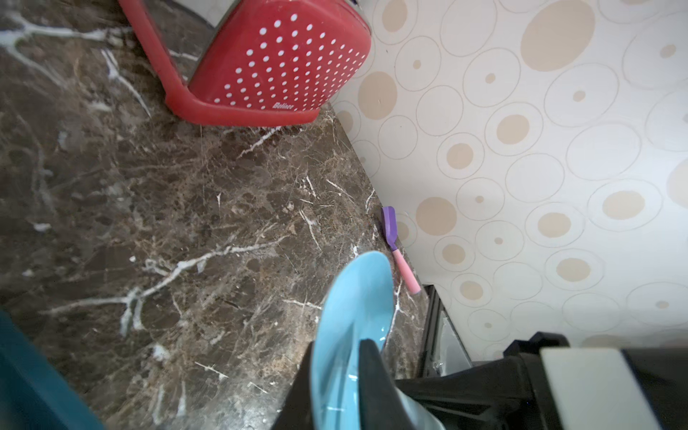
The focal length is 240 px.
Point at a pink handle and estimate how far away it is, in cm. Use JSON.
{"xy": [407, 273], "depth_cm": 56.1}
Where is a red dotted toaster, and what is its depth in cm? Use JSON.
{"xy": [287, 49], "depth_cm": 25.8}
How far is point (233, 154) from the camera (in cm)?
32.4
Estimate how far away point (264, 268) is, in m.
0.301
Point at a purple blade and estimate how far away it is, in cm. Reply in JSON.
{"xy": [388, 211], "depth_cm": 59.1}
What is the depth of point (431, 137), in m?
0.599
